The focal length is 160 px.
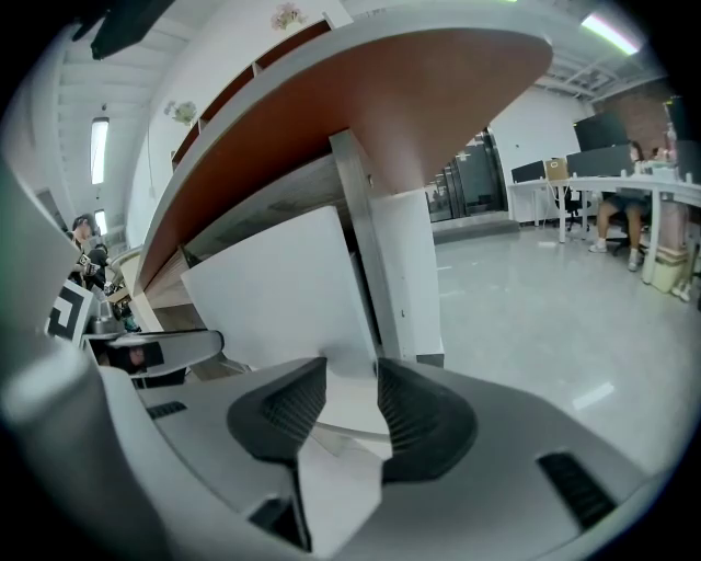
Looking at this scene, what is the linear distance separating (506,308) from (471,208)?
1.65 m

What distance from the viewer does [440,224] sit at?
1.79m

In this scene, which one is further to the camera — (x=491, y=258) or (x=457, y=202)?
(x=457, y=202)

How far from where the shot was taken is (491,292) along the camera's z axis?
26.43 inches

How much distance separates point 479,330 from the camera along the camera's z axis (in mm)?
513

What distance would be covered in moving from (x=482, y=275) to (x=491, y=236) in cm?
95.7

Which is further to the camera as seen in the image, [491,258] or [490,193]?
[490,193]

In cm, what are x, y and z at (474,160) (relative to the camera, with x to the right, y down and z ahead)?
(138.7, -135.2, 138.9)

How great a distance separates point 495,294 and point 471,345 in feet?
1.20

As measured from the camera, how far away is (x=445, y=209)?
5.761ft

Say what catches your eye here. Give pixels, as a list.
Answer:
- grey post (369,241)

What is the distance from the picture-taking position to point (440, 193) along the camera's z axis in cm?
169.0

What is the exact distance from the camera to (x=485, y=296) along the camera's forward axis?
661mm

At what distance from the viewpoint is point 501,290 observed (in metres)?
0.65

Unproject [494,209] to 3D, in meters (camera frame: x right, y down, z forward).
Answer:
(1.687, -0.827, 1.532)

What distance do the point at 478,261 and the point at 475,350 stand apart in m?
0.82

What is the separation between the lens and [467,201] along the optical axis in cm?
162.1
